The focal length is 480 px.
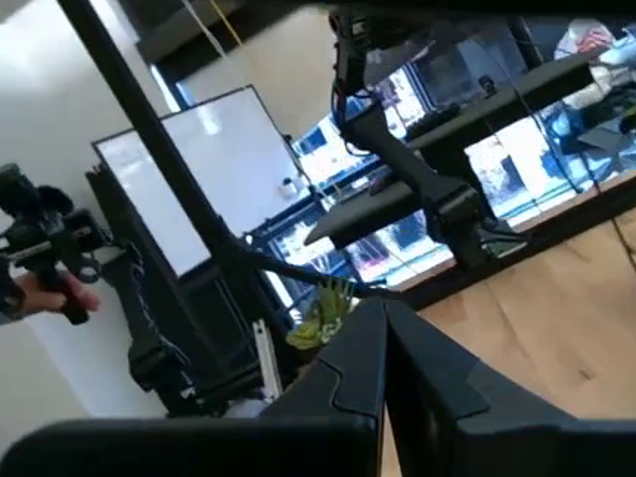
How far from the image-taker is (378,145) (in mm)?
838

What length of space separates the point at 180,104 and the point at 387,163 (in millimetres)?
2879

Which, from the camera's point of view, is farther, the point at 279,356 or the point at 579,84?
the point at 579,84

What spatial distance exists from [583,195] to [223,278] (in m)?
0.647

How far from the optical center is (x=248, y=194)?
10.486 ft

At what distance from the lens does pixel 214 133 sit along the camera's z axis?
3.145m

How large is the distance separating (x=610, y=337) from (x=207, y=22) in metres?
3.434

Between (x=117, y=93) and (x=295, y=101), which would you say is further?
(x=295, y=101)

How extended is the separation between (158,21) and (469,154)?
292.1 cm

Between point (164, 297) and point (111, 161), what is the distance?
79.9 centimetres

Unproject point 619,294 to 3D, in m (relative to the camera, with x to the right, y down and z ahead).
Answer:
(0.334, 0.062, 0.515)

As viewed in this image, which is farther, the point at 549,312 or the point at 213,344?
the point at 213,344

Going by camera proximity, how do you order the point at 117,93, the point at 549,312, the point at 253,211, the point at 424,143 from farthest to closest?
the point at 253,211, the point at 424,143, the point at 117,93, the point at 549,312

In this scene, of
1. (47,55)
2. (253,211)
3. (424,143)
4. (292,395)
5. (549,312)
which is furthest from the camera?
(253,211)

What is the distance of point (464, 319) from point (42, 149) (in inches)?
94.51

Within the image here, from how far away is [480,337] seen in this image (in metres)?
0.597

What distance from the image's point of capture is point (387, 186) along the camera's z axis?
1283 millimetres

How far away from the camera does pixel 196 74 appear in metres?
3.370

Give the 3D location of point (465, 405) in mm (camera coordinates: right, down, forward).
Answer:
(19, 21, 60)

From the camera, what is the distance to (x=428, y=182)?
77.4cm

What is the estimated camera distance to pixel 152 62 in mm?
3331

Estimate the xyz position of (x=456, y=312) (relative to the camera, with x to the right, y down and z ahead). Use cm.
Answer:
(20.5, 10.9, 70.0)

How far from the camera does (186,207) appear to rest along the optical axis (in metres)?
0.792
